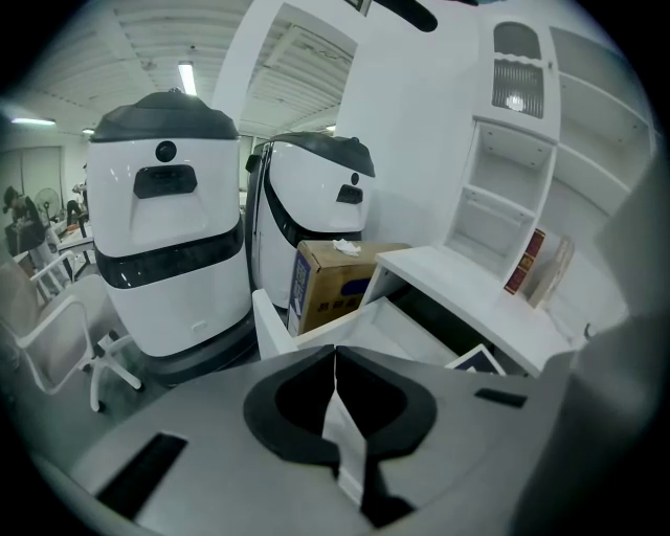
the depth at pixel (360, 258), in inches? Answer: roughly 19.6 inches
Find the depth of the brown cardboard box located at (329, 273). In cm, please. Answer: roughly 43.0 centimetres
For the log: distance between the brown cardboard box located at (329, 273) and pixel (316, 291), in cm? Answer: roughly 6.5 centimetres
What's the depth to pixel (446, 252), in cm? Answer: roughly 52.5 centimetres
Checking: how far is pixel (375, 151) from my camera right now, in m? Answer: roughly 0.926 metres
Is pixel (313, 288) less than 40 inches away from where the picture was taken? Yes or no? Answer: yes
